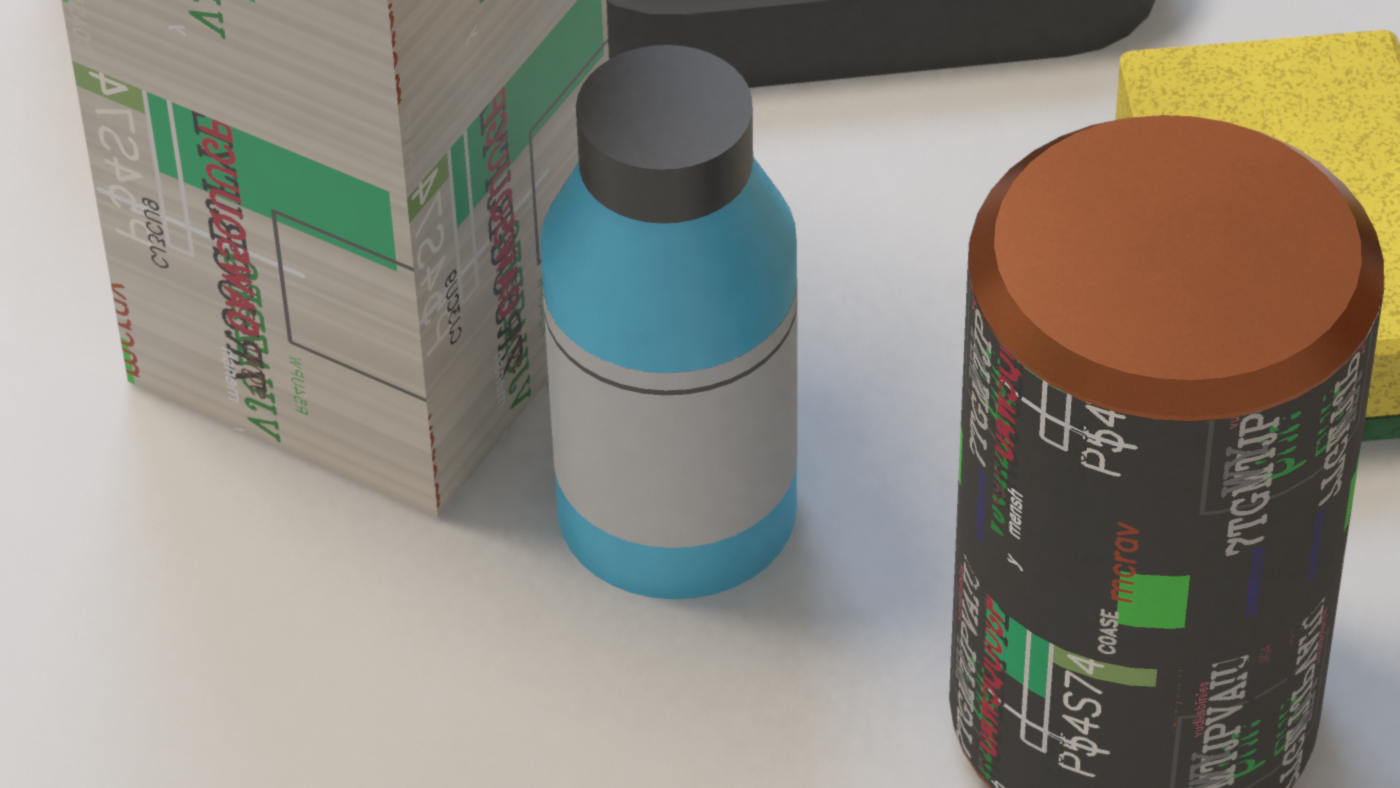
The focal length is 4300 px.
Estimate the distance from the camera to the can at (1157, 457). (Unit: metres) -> Around 0.670 m.
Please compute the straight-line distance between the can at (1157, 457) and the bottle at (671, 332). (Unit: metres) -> That's roughly 0.104 m.
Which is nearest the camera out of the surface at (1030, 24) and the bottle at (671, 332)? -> The bottle at (671, 332) sits closer.
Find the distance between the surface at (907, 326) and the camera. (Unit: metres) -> About 0.836 m.
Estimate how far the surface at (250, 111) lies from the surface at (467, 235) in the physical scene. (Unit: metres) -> Approximately 0.047 m.
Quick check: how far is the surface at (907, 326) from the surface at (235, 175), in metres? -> It's about 0.145 m.
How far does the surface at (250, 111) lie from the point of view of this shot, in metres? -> It's roughly 0.747 m from the lens.
